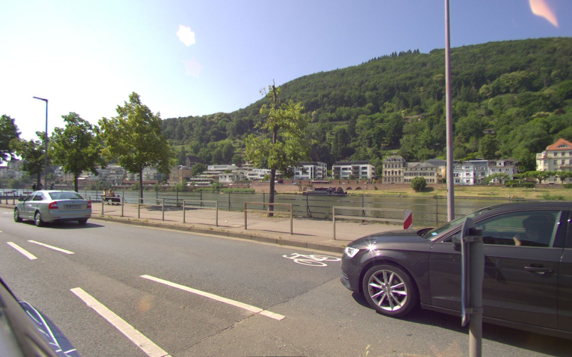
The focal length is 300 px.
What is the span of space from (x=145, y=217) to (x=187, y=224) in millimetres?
4445

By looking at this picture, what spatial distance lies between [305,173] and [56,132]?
25.8 m

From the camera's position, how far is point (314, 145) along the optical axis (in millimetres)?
14274

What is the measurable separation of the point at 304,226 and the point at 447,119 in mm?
6790

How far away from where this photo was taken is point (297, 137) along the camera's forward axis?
14.5 meters

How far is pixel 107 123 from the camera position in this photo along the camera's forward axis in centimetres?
1933

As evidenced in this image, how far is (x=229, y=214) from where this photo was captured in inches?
659

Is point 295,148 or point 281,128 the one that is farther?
point 295,148

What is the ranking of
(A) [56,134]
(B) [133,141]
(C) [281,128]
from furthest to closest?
(A) [56,134] → (B) [133,141] → (C) [281,128]

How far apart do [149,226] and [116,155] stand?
9.47 metres

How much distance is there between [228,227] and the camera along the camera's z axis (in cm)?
1188

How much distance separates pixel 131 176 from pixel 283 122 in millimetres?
13040

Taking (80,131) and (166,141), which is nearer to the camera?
(166,141)

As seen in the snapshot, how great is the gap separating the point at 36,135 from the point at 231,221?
120 feet

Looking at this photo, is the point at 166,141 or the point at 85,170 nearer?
the point at 166,141

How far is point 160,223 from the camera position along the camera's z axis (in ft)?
43.3

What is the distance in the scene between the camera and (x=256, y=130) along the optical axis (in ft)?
42.4

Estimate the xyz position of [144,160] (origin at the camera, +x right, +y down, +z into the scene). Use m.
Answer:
(-10.18, -1.24, 22.09)

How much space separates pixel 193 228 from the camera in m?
11.8

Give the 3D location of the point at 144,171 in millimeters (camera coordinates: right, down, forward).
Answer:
(-9933, -399, 21498)

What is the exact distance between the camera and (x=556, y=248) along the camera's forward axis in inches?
119

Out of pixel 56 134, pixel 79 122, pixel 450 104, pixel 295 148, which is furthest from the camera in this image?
pixel 79 122

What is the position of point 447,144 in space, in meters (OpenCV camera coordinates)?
(3.67, -0.71, 6.57)
